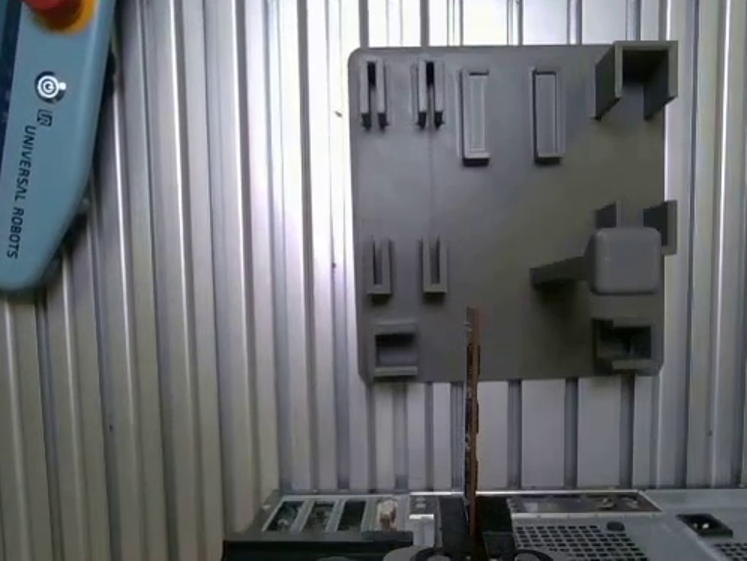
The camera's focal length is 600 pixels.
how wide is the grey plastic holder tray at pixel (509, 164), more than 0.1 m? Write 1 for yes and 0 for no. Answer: 1
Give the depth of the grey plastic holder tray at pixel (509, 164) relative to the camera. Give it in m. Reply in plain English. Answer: It's about 0.385 m away.
